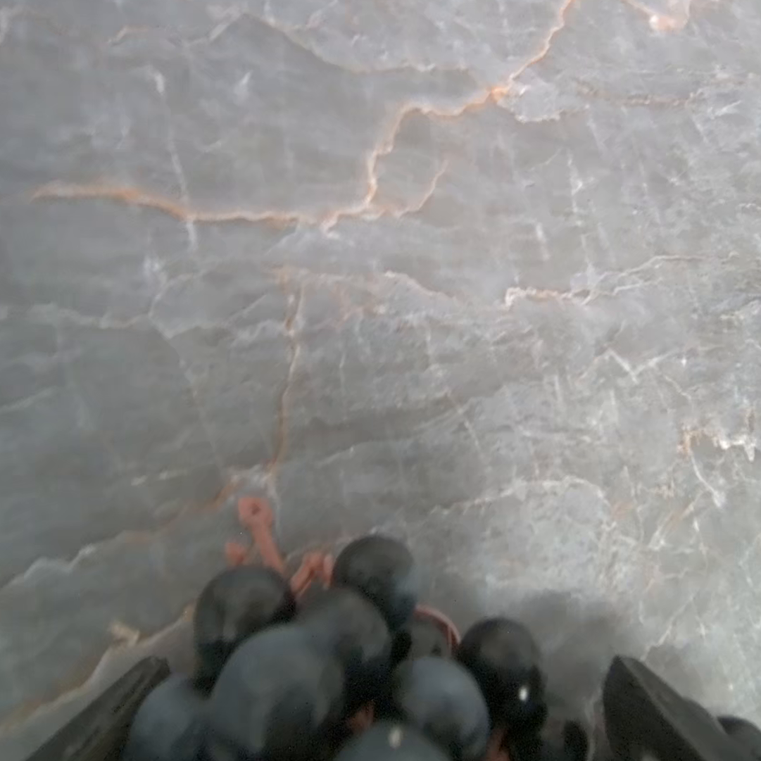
Q: How should I move — left/right, up/down — so the gripper aims at the thin reddish stem at pixel (257, 525)?
a) 3.2 centimeters to the left, 1.4 centimeters up
b) 3.2 centimeters to the right, 1.4 centimeters up
A: a
